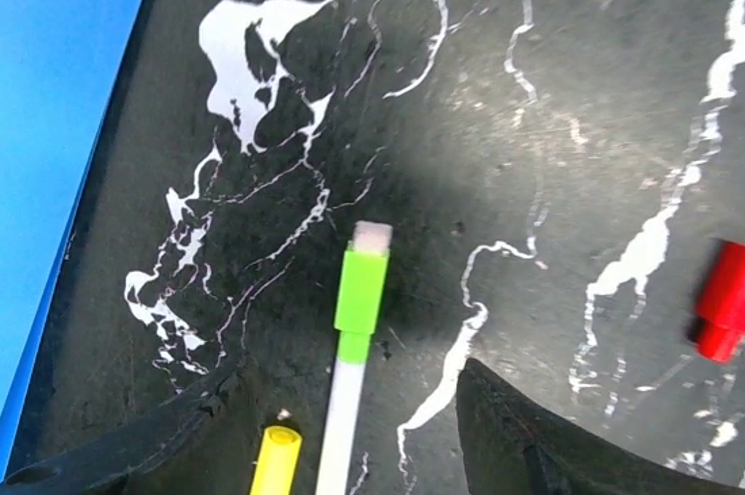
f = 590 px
### Does the direction the gripper faces take it within 1 cm of the green-capped pen at pixel x=350, y=363?
No

### Along the approach vector, what's the offset from the TCP to the green-capped pen at pixel x=350, y=363? Tell me briefly.
About 1.6 cm.

